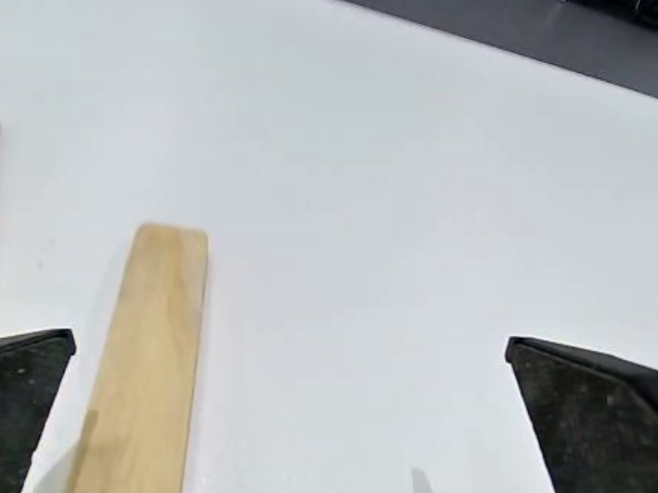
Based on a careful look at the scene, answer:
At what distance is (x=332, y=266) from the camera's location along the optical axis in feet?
0.585

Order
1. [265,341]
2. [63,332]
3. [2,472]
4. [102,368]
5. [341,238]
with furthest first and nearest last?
1. [341,238]
2. [265,341]
3. [102,368]
4. [63,332]
5. [2,472]

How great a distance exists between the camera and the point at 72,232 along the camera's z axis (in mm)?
151

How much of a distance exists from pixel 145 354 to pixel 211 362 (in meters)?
0.021

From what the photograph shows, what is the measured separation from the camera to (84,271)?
0.464 feet

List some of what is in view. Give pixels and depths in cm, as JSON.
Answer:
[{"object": "short crossbar", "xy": [132, 419], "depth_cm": 10.8}]

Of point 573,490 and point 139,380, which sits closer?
point 573,490

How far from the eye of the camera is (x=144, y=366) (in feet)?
0.390

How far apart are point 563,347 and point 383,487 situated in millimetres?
68

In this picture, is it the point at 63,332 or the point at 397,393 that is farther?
the point at 397,393

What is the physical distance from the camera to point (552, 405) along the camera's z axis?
0.274 ft

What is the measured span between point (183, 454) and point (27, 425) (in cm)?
4.1

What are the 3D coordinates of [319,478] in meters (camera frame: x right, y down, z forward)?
(-0.002, 0.065, 0.120)

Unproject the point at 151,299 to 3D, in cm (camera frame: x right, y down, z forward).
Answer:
(-5.4, 1.6, 13.4)

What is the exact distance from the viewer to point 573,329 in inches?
7.76

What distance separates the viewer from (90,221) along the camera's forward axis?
15.6cm

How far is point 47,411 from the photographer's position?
0.083 meters

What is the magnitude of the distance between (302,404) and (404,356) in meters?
0.044
